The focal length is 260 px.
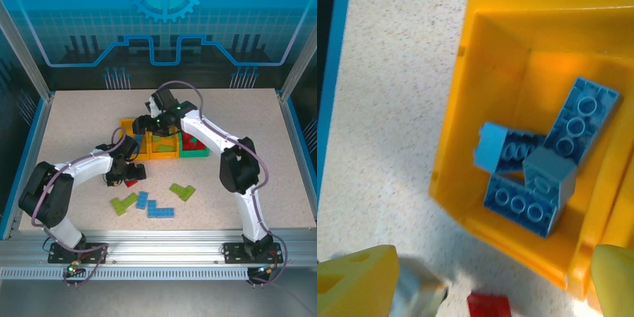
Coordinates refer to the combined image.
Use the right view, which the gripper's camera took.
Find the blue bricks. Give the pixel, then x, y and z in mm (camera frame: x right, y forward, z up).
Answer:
(525, 198), at (41, 206, -32)

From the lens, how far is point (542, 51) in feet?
0.707

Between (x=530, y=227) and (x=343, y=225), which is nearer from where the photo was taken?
(x=530, y=227)

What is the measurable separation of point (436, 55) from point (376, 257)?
270mm

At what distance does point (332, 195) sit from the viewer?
1.559ft

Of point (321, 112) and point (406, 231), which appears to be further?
point (321, 112)

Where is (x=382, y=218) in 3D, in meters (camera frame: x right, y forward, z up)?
(-0.133, 0.377, -0.087)

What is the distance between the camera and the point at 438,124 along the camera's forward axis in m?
0.303

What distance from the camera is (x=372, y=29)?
0.387 meters

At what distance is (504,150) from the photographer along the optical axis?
7.01 inches

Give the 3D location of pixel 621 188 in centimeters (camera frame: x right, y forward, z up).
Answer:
(6.7, 11.4, -1.4)

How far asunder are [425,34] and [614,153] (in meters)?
0.277

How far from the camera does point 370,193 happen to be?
39.5 cm

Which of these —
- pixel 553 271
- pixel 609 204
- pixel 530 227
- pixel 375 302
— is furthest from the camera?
pixel 530 227

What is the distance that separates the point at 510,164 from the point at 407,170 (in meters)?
0.188

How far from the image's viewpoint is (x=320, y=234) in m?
0.512

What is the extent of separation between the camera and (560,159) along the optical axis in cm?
17.3

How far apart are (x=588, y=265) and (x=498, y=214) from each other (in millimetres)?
101
